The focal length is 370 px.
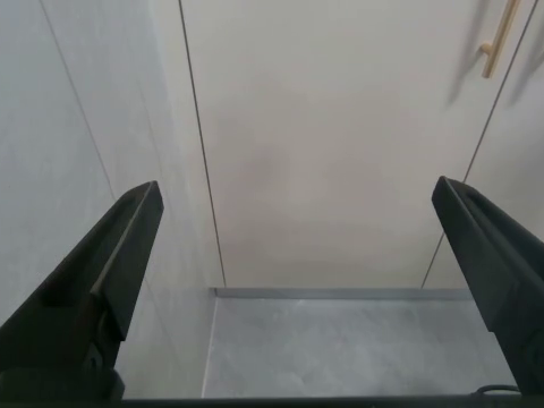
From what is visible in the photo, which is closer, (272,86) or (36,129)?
(36,129)

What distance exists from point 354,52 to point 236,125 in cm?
17.5

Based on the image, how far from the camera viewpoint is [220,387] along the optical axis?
70.9 cm

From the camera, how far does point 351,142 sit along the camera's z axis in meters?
0.523

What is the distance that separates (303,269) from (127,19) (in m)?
0.521

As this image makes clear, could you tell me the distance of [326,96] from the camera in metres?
0.473

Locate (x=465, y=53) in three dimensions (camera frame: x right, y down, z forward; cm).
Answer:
(23.0, -17.9, 43.7)

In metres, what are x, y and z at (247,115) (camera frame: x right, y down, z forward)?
(-0.032, -0.118, 0.489)

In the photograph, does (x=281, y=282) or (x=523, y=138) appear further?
(x=281, y=282)

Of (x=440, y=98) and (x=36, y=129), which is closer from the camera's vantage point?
(x=36, y=129)

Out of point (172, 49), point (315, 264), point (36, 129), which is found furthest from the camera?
point (315, 264)

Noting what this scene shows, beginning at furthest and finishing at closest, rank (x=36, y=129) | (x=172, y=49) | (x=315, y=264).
1. (x=315, y=264)
2. (x=172, y=49)
3. (x=36, y=129)

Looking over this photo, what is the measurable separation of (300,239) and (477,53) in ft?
1.256

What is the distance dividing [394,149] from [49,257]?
0.455m

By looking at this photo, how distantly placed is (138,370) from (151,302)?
6.9cm

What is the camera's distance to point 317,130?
0.510m

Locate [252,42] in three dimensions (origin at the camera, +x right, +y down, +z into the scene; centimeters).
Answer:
(-2.2, -18.3, 41.9)

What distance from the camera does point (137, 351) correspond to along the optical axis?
0.364 metres

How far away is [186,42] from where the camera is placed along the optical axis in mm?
424

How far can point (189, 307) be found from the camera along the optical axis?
1.923 feet

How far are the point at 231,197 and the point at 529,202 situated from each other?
0.503 m

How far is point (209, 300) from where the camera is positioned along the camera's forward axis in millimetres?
747

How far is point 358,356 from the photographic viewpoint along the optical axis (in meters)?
0.754
